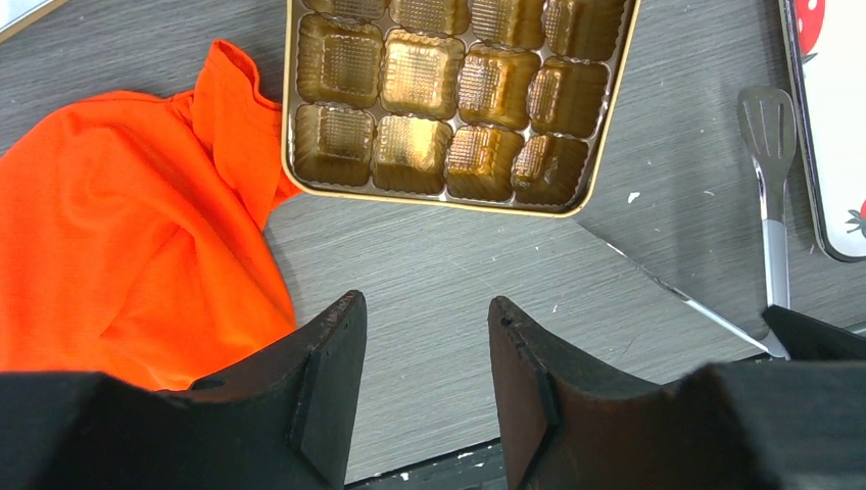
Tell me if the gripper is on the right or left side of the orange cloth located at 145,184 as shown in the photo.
right
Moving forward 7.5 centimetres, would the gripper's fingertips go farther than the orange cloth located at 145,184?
no
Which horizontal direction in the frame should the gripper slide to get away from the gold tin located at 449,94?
left
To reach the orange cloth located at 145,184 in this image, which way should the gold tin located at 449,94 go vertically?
down
